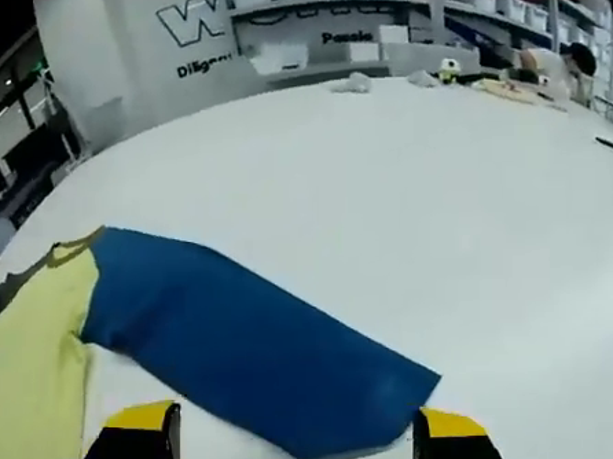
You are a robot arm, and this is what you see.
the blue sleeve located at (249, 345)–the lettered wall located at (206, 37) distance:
2.682 m
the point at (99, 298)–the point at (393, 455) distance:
0.301 m
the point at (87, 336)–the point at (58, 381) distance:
0.057 m
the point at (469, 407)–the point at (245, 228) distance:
0.255 m
